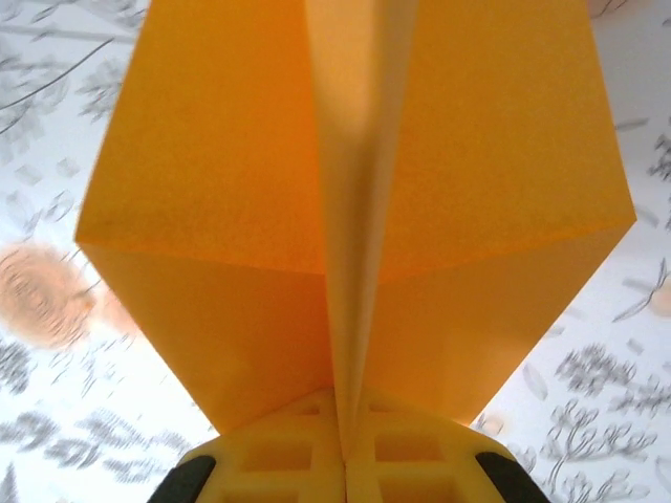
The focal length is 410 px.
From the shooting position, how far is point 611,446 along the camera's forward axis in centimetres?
14.2

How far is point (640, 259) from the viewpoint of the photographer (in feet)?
0.403

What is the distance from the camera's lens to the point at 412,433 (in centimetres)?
7.1

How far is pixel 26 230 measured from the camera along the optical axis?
0.480 feet

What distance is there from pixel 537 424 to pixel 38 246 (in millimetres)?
190

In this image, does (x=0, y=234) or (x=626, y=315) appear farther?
(x=0, y=234)

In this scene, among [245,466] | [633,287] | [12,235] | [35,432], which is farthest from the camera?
[35,432]

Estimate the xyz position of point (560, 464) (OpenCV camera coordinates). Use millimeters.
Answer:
(80, 77, 146)

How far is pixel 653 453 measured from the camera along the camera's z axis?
14.0 centimetres

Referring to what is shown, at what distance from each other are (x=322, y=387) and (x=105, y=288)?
0.353 feet

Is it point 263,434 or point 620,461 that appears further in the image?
point 620,461

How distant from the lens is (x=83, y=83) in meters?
0.129

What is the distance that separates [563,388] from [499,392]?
0.82 inches

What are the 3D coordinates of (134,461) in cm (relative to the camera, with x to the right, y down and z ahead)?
(-8.6, 8.9, 17.2)

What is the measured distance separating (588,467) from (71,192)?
207 millimetres

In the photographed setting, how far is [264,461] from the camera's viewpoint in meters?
0.064

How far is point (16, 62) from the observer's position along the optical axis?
12.9 cm
